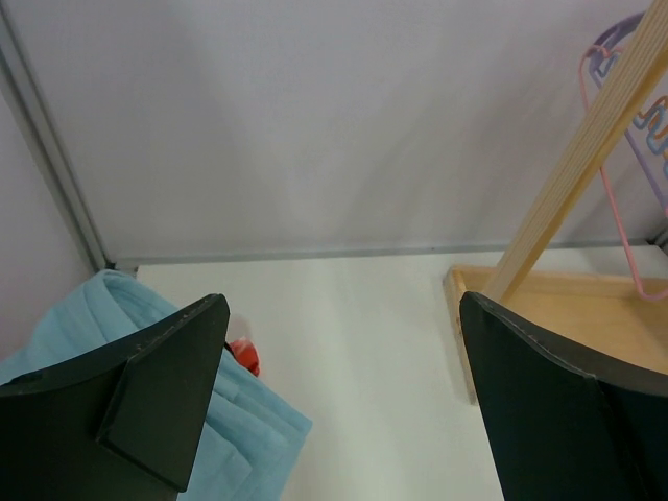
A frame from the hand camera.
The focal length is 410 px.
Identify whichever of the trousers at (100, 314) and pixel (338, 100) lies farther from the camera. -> pixel (338, 100)
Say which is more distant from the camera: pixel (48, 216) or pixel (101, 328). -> pixel (48, 216)
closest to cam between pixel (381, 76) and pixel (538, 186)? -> pixel (381, 76)
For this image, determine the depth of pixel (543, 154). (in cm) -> 71.4
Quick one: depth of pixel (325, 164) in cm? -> 65.0
